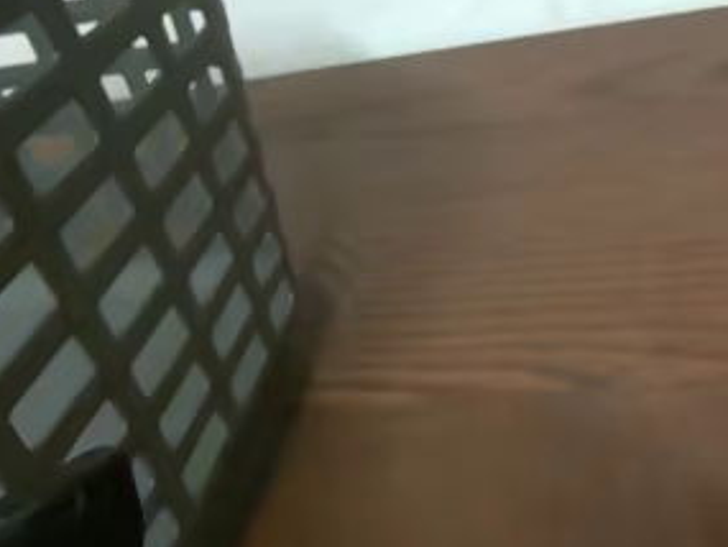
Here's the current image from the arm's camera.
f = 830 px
Question: Quick one: depth of the point at (346, 466)? Answer in mm. Number only.
Answer: 331

Question: What's the range from the camera to the point at (111, 507)? Answer in mm. Number only.
Answer: 100

Question: Is the point at (80, 417) in front of the point at (652, 205), as seen from the camera? Reply YES or NO.
Answer: YES

Question: Measured from the camera, is the point at (103, 428) farther than the point at (302, 192)? Reply YES or NO.
Answer: NO

Question: Tell me the distance between the camera and the point at (708, 93). Answer in mm. Number only.
Answer: 460

Question: How distant is the point at (111, 507) from the point at (80, 417)? Answer in mm. Number only.
Answer: 132

Question: Calculate the distance from the point at (103, 428) to the point at (652, 205). Answer in mm. Number only.
Answer: 272

